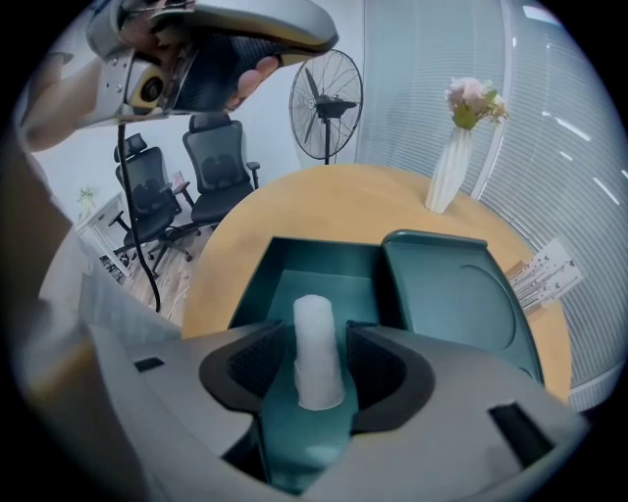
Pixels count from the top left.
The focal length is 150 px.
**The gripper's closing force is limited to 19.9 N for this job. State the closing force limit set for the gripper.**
The gripper's closing force limit is 19.9 N.

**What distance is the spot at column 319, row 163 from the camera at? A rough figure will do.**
1397 mm

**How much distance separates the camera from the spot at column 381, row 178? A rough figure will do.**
460 mm

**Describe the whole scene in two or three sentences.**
A gripper holds a white, roughly cylindrical object over an open dark green container on a round wooden table. A vase of flowers stands on the table, with office chairs and a black fan behind it. A hand holding another gripper device is visible at the upper left, and blinds cover the windows on the right.

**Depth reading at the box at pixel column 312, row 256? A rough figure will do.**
160 mm

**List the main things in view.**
Green container with lid, white cylindrical object, table, vase of flowers, fan, office chairs, blinds, hand-held gripper

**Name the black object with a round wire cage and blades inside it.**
A fan

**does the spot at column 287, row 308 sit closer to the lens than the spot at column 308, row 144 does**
yep

